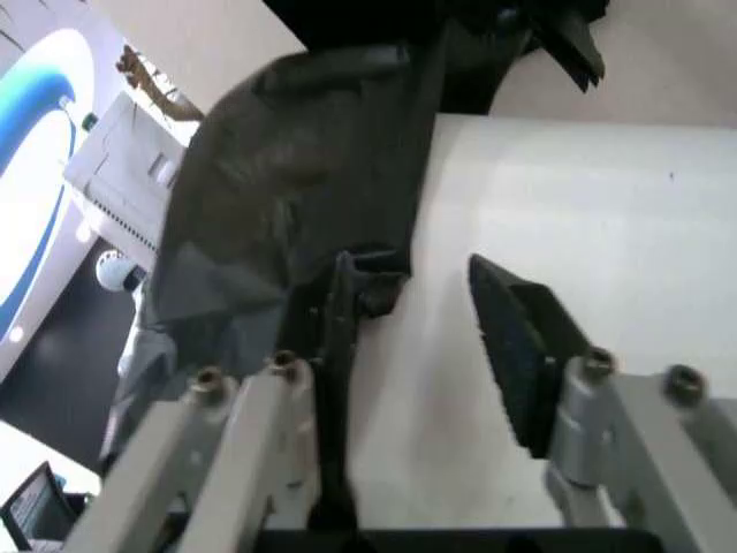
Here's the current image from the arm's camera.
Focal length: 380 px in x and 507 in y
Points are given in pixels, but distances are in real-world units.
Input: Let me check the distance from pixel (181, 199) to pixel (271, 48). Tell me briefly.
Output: Straight-line distance, pixel (181, 199) to pixel (271, 48): 41.8 centimetres.
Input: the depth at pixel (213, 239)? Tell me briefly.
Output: The depth of pixel (213, 239) is 16.2 centimetres.
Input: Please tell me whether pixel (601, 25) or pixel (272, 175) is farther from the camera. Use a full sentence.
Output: Seen from the camera, of pixel (601, 25) and pixel (272, 175) the further one is pixel (601, 25).
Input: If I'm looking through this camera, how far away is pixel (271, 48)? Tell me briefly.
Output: Pixel (271, 48) lies at roughly 52.4 centimetres from the camera.
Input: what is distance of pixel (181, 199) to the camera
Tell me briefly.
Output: Pixel (181, 199) appears at a camera distance of 17.0 centimetres.
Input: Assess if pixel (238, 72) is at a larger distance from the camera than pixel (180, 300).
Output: yes
